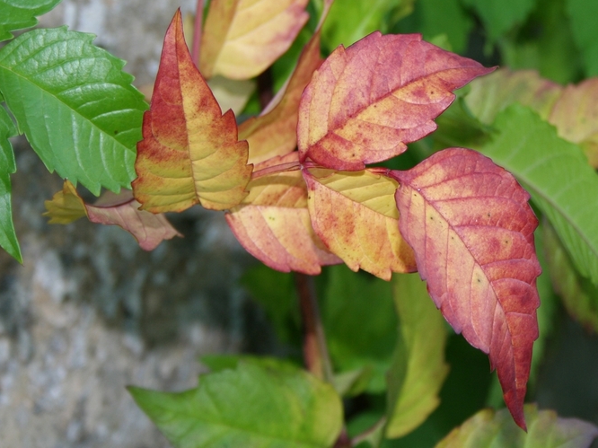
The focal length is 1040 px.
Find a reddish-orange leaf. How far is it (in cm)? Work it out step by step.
Location: (477, 256)
Edge pixels: (441, 151), (523, 426)
Size in pixels = √((523 − 441)² + (426 − 151)²) = 287 px
True size ≈ 5.2 cm
Depth = focal length × true size ÷ size in pixels = 1040 × 5.2 ÷ 287 = 18.8 cm
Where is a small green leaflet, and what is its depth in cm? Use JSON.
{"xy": [562, 192], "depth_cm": 23.5}
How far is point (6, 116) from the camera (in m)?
0.191
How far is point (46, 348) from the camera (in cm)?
25.4
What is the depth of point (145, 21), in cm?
27.9
